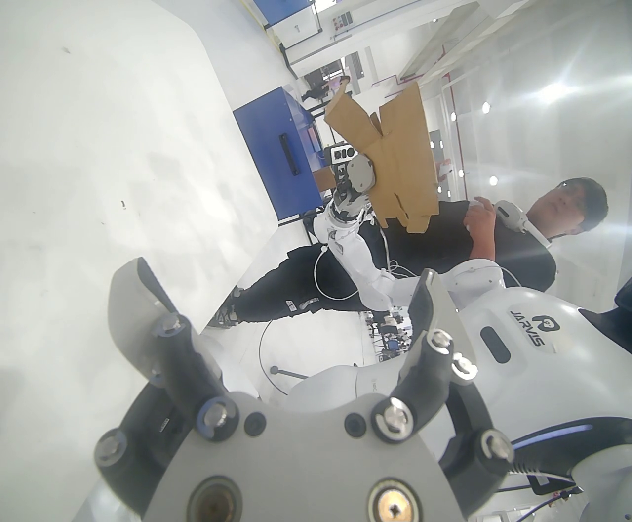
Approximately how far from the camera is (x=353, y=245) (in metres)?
0.62

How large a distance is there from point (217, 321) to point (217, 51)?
2.70m

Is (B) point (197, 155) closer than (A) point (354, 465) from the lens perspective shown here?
No

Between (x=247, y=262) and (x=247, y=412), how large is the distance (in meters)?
0.51

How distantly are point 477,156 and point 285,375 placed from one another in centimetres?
679.8

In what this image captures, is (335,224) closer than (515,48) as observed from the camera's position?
Yes

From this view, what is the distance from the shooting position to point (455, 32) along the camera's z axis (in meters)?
4.87

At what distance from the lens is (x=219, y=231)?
48.6 centimetres

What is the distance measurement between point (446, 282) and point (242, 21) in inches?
182.49

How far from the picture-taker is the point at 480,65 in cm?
485.1

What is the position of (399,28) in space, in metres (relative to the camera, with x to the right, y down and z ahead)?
(1.934, -4.834, 4.593)

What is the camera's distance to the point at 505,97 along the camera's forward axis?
177.77 inches

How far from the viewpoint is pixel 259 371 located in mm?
1631

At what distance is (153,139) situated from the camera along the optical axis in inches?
14.84

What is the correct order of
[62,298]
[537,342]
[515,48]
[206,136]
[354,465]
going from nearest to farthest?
[354,465], [62,298], [537,342], [206,136], [515,48]

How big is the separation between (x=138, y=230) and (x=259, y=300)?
0.83 m

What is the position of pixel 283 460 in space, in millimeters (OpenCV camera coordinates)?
(-5, 45, 51)

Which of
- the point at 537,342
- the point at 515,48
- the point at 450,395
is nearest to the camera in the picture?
the point at 450,395

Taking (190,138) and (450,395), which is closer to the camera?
(450,395)

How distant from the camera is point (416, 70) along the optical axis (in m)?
6.26

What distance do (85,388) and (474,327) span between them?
550 millimetres

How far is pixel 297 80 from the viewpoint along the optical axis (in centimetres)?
597.2

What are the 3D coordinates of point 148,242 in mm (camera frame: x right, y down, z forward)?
(-218, -24, 318)
